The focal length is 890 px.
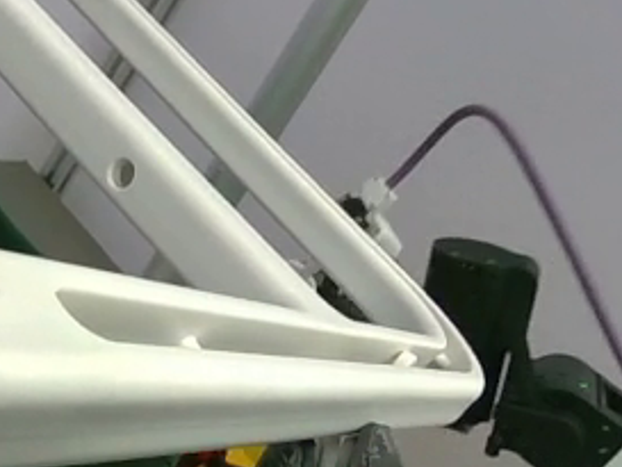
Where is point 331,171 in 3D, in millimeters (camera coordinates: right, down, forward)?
(24, -68, 1029)

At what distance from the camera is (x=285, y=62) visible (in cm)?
41.9

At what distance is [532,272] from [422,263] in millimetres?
489

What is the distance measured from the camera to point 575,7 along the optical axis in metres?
0.892

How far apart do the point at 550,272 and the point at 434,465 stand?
24.5cm

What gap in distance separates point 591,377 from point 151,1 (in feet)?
2.666

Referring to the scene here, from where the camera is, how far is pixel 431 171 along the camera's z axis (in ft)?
3.178

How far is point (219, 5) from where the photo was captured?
1113 mm

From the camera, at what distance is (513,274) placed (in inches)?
18.64

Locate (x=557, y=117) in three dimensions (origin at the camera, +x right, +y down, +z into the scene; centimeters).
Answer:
(24.6, -11.5, 90.1)

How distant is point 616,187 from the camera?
0.874m

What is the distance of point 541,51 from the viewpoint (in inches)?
35.79

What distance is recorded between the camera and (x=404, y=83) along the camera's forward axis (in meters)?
0.983

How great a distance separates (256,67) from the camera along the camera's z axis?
108.9 cm

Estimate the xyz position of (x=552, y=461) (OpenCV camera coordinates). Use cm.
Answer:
(14.0, 13.2, 50.2)
